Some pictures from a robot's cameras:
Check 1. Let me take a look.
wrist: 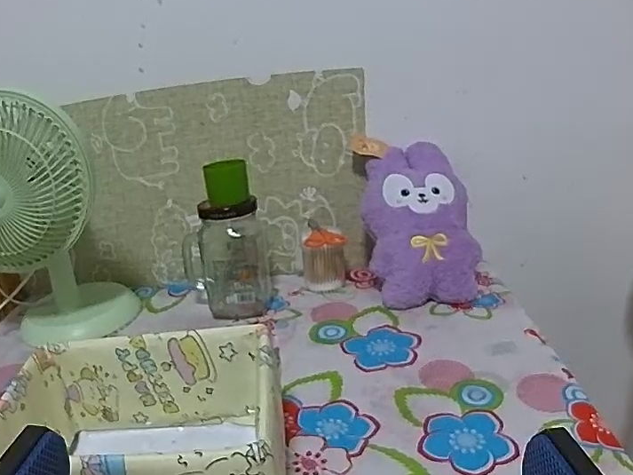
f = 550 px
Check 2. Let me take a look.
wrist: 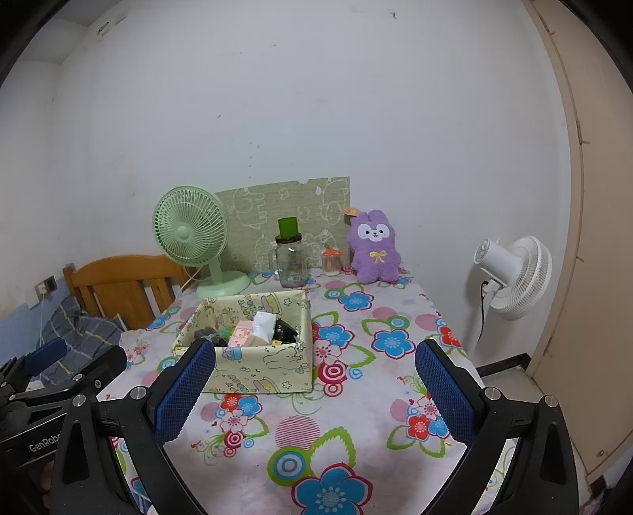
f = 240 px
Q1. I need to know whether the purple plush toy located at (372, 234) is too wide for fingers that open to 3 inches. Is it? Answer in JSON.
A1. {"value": true}

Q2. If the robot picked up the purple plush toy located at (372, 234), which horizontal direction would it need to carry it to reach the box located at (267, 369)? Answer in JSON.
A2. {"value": "left"}

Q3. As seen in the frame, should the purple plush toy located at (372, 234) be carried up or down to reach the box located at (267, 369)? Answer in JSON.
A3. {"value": "down"}

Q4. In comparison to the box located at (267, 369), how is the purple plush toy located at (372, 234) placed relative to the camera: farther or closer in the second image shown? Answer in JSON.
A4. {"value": "farther"}

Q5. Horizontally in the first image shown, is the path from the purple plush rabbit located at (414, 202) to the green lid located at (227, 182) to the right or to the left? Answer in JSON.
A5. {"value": "left"}

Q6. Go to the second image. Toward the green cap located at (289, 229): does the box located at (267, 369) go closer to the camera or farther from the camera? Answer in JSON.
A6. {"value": "farther"}

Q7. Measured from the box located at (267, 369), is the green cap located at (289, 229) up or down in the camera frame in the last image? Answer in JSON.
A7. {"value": "up"}

